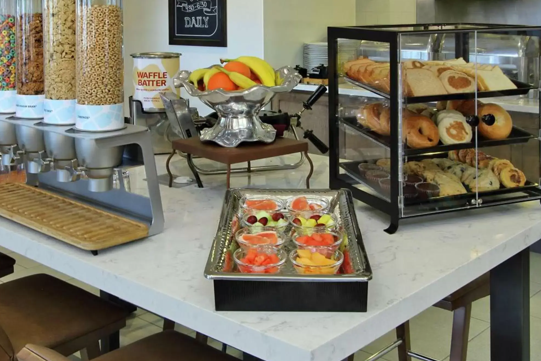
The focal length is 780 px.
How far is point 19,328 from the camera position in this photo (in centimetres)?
197

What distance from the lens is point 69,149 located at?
1.94m

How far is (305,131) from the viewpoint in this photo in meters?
2.50

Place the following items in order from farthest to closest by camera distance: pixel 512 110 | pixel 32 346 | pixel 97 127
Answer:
pixel 512 110 → pixel 97 127 → pixel 32 346

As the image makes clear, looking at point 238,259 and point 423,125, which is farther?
point 423,125

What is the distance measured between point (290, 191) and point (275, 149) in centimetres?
29

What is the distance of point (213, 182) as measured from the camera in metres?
2.51

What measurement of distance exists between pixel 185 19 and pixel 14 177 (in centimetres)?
354

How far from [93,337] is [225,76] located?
0.87 meters

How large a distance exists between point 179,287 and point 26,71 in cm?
82

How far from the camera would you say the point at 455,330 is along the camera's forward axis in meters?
2.28

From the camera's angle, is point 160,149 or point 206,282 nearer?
point 206,282

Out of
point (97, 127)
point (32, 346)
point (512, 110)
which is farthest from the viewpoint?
point (512, 110)

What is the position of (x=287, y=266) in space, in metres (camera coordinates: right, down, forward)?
(0.03, 0.17, 1.49)

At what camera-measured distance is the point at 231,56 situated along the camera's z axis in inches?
220

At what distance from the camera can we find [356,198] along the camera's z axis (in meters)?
2.22

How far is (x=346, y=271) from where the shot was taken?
4.81 ft

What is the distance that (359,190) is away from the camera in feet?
7.14

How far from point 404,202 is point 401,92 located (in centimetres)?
27

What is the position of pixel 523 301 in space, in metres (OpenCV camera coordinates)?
(0.67, 0.32, 2.10)

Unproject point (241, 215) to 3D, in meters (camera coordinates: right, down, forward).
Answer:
(-0.07, 0.08, 1.80)

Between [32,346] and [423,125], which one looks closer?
[32,346]

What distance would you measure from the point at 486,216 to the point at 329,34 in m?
0.66
